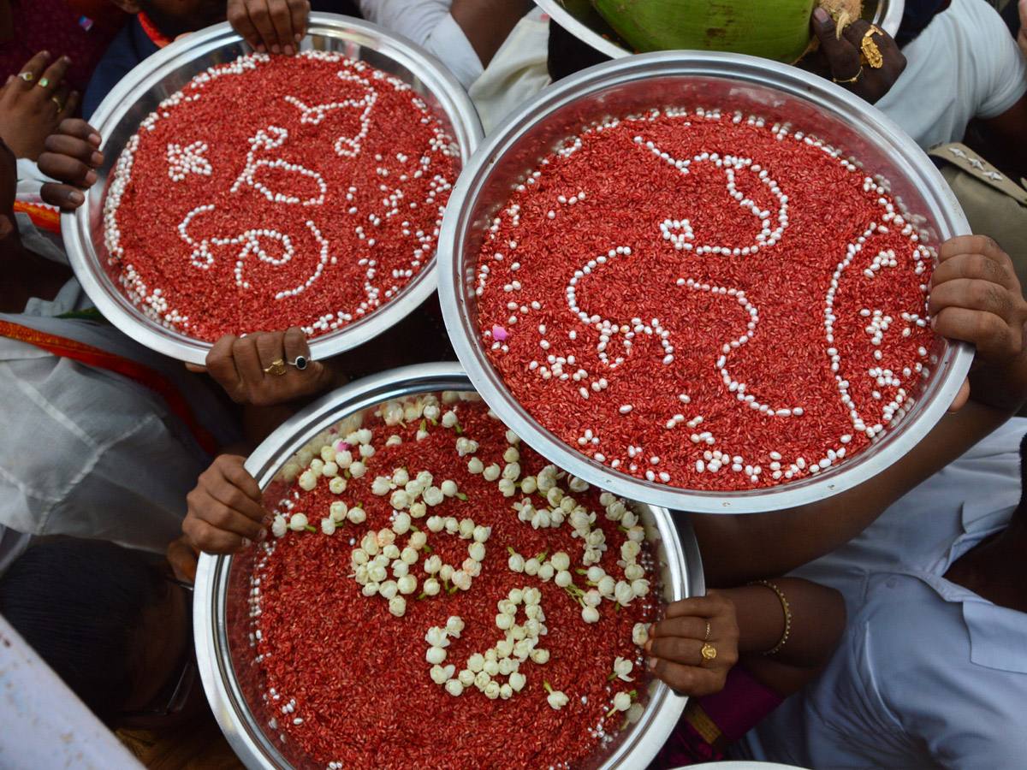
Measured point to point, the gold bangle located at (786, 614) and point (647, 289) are 29.3 centimeters apart.
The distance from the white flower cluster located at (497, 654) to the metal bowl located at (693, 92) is 45.0 centimeters.
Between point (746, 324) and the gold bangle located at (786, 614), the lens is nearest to point (746, 324).
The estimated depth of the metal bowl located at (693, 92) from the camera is 64.6 centimeters.
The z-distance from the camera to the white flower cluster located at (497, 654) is 59.8 centimeters.
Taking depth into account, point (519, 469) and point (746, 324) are 20.4 centimeters apart.
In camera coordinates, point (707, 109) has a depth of 65.7 centimeters.
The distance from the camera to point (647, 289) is 57.8 centimeters.
